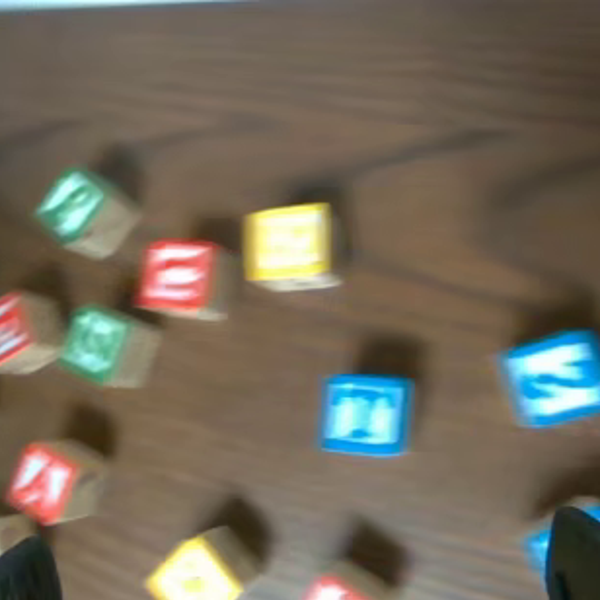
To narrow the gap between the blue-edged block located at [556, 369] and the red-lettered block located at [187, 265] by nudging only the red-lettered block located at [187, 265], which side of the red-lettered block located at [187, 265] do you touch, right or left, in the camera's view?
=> left
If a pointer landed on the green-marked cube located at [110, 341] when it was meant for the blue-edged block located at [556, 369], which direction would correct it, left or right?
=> right
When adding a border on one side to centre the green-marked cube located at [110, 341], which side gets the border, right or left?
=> left
